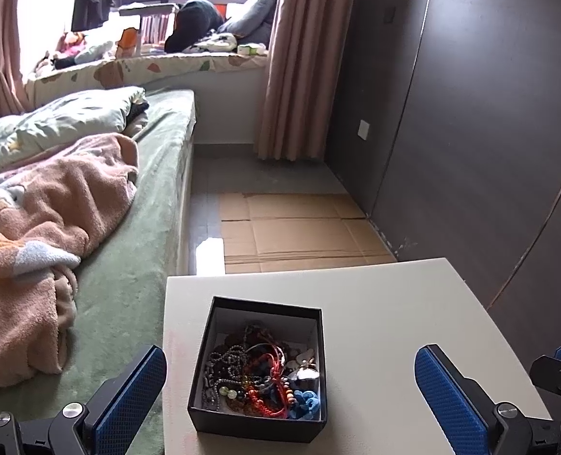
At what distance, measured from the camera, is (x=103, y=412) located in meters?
0.060

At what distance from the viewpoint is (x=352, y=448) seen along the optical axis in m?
0.203

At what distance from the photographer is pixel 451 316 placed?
1.125ft

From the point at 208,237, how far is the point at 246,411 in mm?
956

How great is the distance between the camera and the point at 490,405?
0.191 ft

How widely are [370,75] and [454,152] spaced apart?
678 millimetres

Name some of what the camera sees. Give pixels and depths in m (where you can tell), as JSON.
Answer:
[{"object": "black open box", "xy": [256, 417]}, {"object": "green sheet", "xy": [127, 272], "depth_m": 0.348}, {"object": "white table", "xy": [383, 320], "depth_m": 0.333}, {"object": "dark wall panel", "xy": [504, 142], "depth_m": 0.606}]

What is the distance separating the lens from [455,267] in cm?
80.7

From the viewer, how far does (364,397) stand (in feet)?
0.814

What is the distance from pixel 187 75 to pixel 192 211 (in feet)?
2.591

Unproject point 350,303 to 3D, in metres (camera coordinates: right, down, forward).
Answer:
(0.087, 0.093, 0.353)

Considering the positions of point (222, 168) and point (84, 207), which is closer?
point (84, 207)

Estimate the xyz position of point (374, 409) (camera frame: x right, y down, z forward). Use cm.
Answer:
(9.1, 17.4, 23.7)

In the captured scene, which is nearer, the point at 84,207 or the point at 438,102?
the point at 84,207

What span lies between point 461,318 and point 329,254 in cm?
78.3

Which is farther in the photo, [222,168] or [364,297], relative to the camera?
[222,168]

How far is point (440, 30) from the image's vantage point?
76.1 centimetres

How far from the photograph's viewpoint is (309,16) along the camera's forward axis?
122.6 cm
